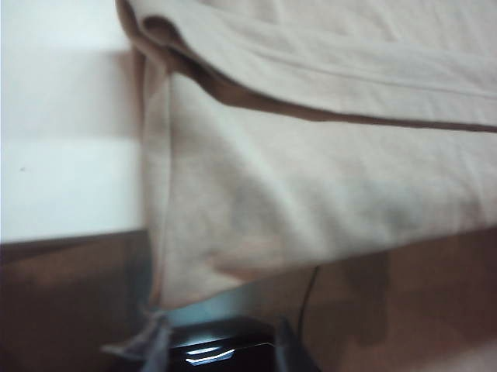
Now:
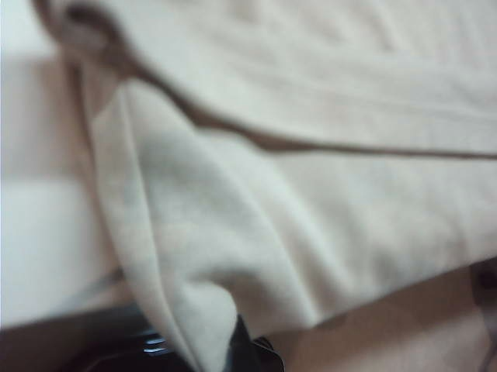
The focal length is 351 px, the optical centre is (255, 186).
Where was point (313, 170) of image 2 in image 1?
[333, 135]
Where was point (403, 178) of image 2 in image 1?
[414, 145]
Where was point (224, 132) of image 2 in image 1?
[259, 104]
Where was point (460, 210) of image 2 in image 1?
[471, 175]
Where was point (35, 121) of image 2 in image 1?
[125, 95]
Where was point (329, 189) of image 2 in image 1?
[348, 151]
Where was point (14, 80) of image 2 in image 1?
[110, 67]
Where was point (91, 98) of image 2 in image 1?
[162, 78]
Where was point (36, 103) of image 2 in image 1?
[126, 82]
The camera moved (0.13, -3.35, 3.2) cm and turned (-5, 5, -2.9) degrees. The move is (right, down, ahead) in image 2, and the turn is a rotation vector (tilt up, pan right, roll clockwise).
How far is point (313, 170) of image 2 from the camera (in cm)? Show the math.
Same point in image 1: (333, 135)
Lens distortion: small
Corrected for the turn = (333, 135) rotated by (5, -5, 2.9) degrees = (306, 108)
Disparity in y = 108 - 170 = -62 px
Pixels from centre = 108 - 186 = -78 px
Depth = (focal length * move down - pixels from centre * move ahead) / disparity = (351 * (-3.35) - (-78) * 3.2) / (-62) = (-1175.85 - (-249.6)) / (-62) = -926.25 / (-62) = 14.9 cm
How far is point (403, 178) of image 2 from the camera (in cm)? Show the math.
Same point in image 1: (414, 145)
Lens distortion: small
Corrected for the turn = (414, 145) rotated by (5, -5, 2.9) degrees = (383, 123)
Disparity in y = 123 - 178 = -55 px
Pixels from centre = 123 - 186 = -63 px
Depth = (focal length * move down - pixels from centre * move ahead) / disparity = (351 * (-3.35) - (-63) * 3.2) / (-55) = (-1175.85 - (-201.6)) / (-55) = -974.25 / (-55) = 17.7 cm
